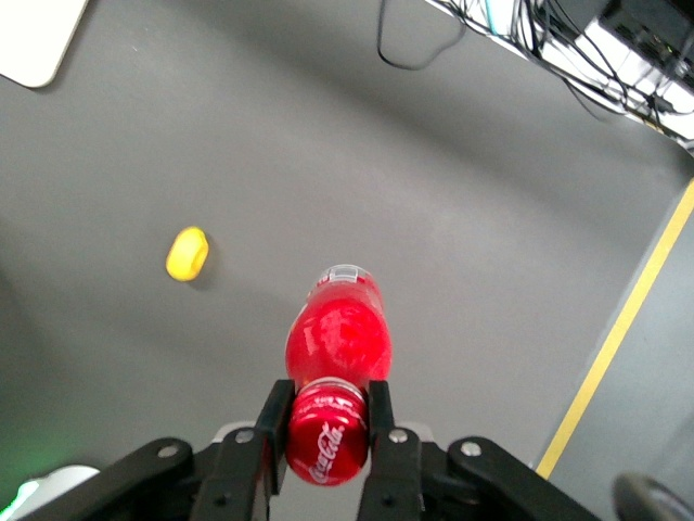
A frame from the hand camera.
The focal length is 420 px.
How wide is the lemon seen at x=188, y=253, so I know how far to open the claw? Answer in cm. 5.5
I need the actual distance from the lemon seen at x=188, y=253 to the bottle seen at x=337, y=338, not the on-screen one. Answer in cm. 50.0
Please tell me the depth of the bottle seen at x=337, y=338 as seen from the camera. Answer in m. 0.160
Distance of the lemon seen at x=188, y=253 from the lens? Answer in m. 0.602
